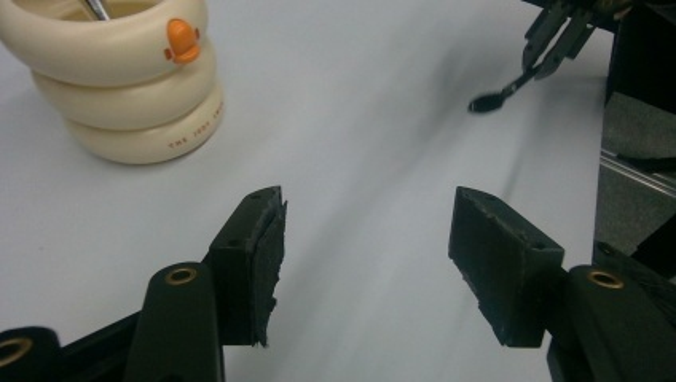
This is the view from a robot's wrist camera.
What depth does the camera see pixel 131,188 at? Measure in inches. Reply in plain English.

8.9 inches from the camera.

Along the viewing direction, how far away is pixel 316,280? Measure in inches. Reply in plain English.

Close to 8.2 inches.

If I'm looking through this camera, how far away is pixel 94,304? Measure in inches. Reply in plain English.

Roughly 7.3 inches from the viewpoint.

